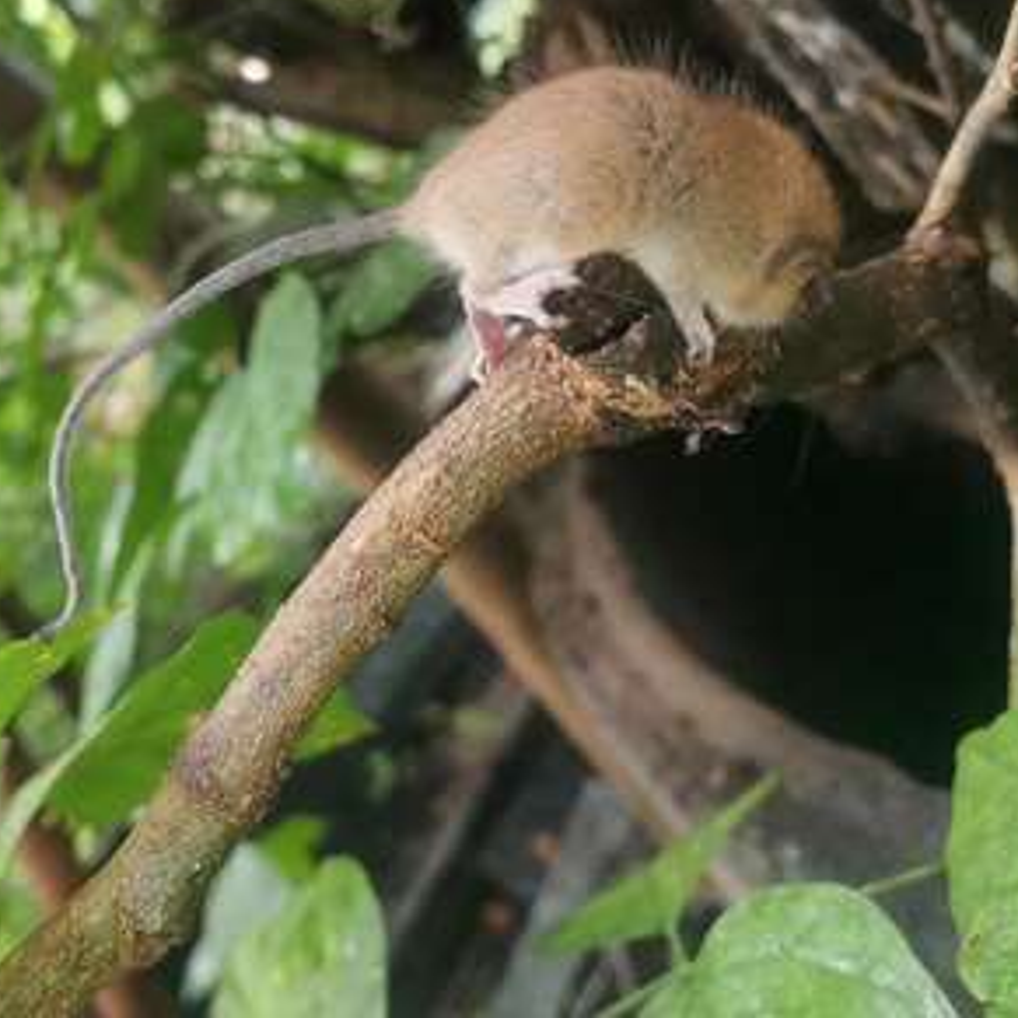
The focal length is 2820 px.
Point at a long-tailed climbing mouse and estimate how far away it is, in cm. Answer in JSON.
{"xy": [564, 215], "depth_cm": 45.8}
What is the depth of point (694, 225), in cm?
45.4
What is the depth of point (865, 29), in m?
0.479
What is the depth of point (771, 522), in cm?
61.9
